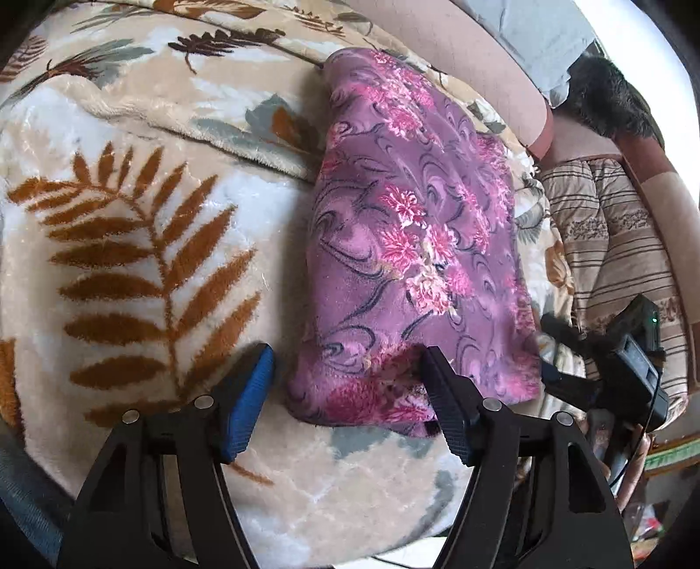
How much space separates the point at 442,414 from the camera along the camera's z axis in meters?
0.086

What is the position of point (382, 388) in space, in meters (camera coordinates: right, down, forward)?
(0.014, 0.039, 0.100)

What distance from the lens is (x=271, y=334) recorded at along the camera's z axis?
116mm

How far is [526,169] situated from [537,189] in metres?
0.108

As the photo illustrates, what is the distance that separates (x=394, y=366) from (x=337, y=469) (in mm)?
65

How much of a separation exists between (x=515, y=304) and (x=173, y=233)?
248mm

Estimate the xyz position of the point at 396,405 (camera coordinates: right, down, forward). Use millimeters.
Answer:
(20, 48, 99)

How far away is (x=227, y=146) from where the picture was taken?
0.129m

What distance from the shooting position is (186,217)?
0.354 feet

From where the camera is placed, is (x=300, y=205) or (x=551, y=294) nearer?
(x=300, y=205)

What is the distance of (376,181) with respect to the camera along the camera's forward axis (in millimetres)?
117

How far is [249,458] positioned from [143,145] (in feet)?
0.546

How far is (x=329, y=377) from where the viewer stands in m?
0.093

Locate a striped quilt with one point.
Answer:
(613, 245)

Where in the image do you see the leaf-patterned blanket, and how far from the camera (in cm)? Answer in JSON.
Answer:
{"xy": [145, 228], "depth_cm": 9.5}

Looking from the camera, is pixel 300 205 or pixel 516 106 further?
pixel 516 106

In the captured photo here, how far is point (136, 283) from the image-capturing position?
8.8 centimetres

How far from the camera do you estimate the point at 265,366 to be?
100 mm

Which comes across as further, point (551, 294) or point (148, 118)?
point (551, 294)
